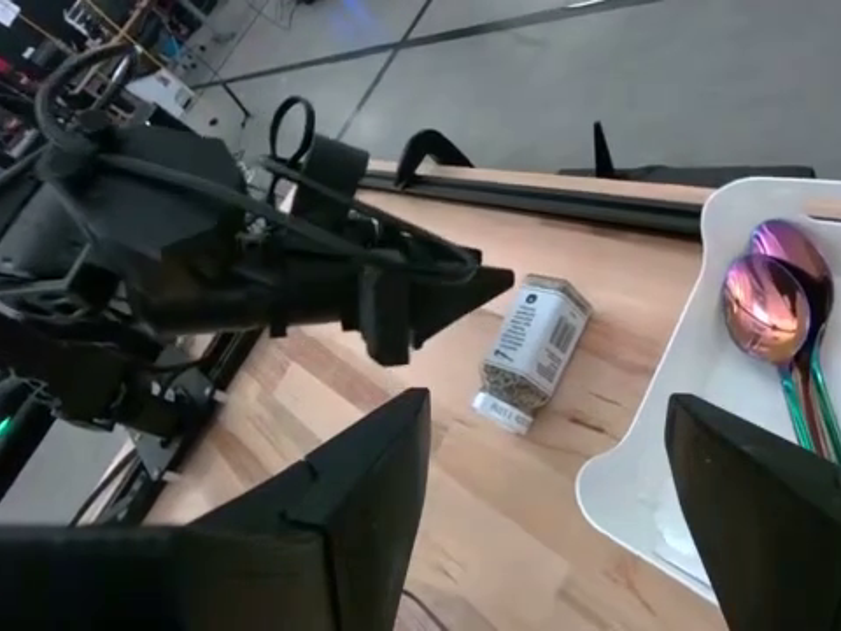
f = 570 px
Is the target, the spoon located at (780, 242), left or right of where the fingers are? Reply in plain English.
Right, no doubt.
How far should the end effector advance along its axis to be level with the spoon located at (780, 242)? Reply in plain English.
20.3 centimetres in the pointing direction.
